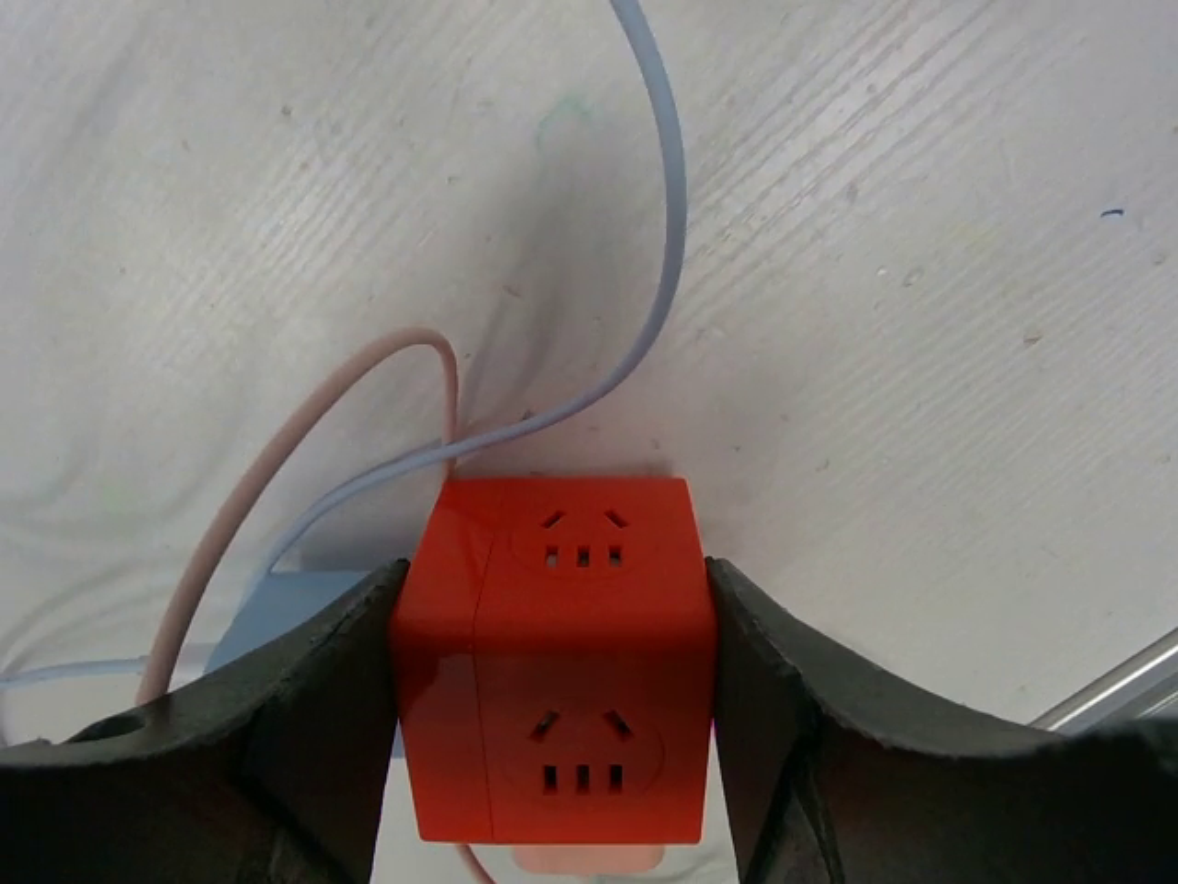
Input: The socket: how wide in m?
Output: 0.055 m wide.
